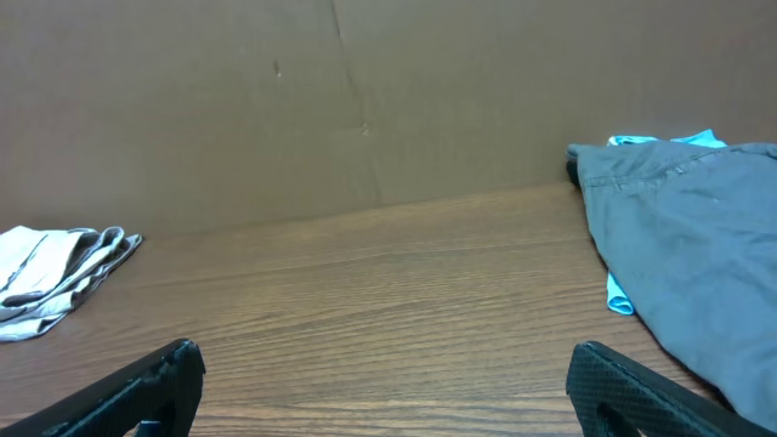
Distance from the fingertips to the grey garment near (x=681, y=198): seventeen inches.
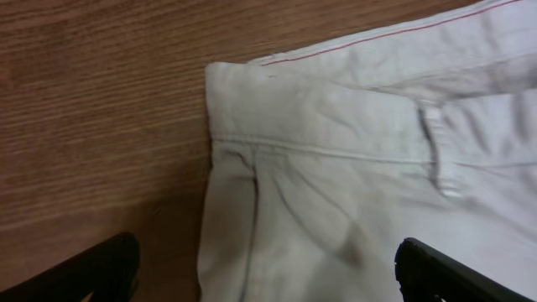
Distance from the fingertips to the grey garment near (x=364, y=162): three inches.
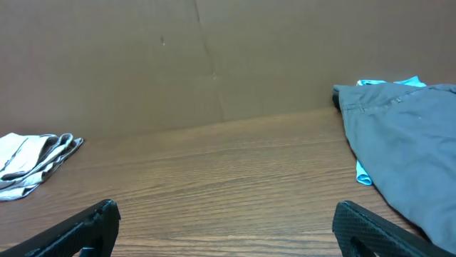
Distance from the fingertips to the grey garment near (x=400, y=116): seventeen inches.
